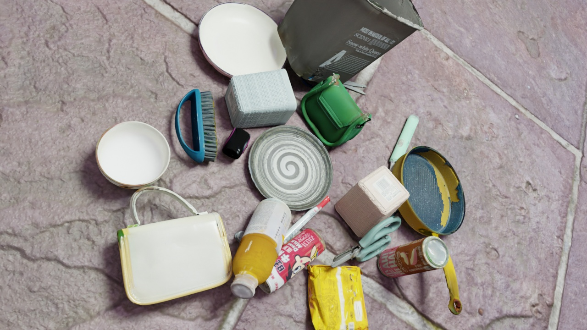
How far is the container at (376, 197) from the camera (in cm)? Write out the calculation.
Endpoints: (345, 222), (398, 179)
True size ≈ 13.1 cm
Apparent size = √((398 − 345)² + (222 − 179)²) = 68 px
Focal length ≈ 420 px
Depth = focal length × true size / apparent size = 420 × 13.1 / 68 = 80.9 cm
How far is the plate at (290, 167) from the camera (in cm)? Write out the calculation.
Endpoints: (291, 125), (291, 210)
True size ≈ 16.7 cm
Apparent size = 210 − 125 = 85 px
Depth = focal length × true size / apparent size = 420 × 16.7 / 85 = 82.5 cm
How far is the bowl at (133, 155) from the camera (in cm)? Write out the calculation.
Endpoints: (95, 154), (170, 154)
True size ≈ 12.6 cm
Apparent size = 170 − 95 = 75 px
Depth = focal length × true size / apparent size = 420 × 12.6 / 75 = 70.6 cm
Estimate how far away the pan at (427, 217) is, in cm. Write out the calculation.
Endpoints: (392, 172), (461, 308)
True size ≈ 31.2 cm
Apparent size = √((461 − 392)² + (308 − 172)²) = 153 px
Depth = focal length × true size / apparent size = 420 × 31.2 / 153 = 85.6 cm
